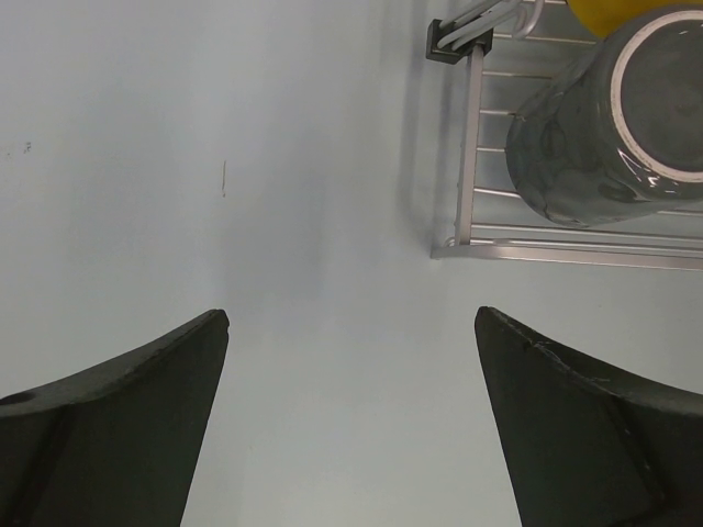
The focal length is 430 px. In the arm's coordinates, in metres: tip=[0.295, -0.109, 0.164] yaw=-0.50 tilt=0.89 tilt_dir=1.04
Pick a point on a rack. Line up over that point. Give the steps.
Rack: pixel (466, 198)
Where the gripper would land: (347, 293)
Offset right in the picture ≈ 0.066 m
Offset up in the picture ≈ 0.056 m
Picture right, in the arm's axes = (cos(yaw), sin(yaw)) = (cos(-0.50), sin(-0.50)) = (0.878, -0.479)
Picture up, in the arm's axes = (-sin(yaw), cos(yaw)) = (0.479, 0.878)
Move = offset right × picture right + offset up × picture up = 0.066 × (0.878, -0.479) + 0.056 × (0.479, 0.878) = (0.085, 0.018) m
Target = tip + move = (0.295, -0.109) + (0.085, 0.018) = (0.380, -0.091) m
Length of the move = √(0.085² + 0.018²) = 0.087 m
Lined up to begin with (within 0.02 m)? 0.087 ≥ 0.02, so no
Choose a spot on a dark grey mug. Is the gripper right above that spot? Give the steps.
Dark grey mug: pixel (582, 143)
Where the gripper would land: (347, 293)
Offset right in the picture ≈ 0.103 m
Offset up in the picture ≈ 0.071 m
Picture right, in the arm's axes = (cos(yaw), sin(yaw)) = (cos(-0.50), sin(-0.50)) = (0.878, -0.479)
Picture up, in the arm's axes = (-sin(yaw), cos(yaw)) = (0.479, 0.878)
Move = offset right × picture right + offset up × picture up = 0.103 × (0.878, -0.479) + 0.071 × (0.479, 0.878) = (0.124, 0.013) m
Target = tip + move = (0.295, -0.109) + (0.124, 0.013) = (0.419, -0.096) m
Length of the move = √(0.124² + 0.013²) = 0.125 m
Lined up (within 0.02 m)? 0.125 ≥ 0.02, so no
